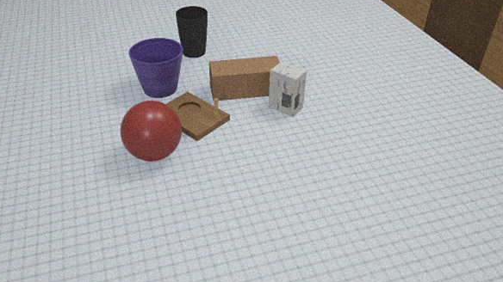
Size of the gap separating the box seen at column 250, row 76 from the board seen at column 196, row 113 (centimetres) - 1.4 centimeters
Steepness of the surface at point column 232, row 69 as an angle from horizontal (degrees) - 0 degrees
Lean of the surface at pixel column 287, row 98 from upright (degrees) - 0 degrees
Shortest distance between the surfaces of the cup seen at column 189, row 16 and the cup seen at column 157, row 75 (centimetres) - 5.0 centimeters
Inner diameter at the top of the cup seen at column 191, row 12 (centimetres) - 4.4 centimeters
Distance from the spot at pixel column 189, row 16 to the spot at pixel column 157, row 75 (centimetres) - 15.5 centimeters
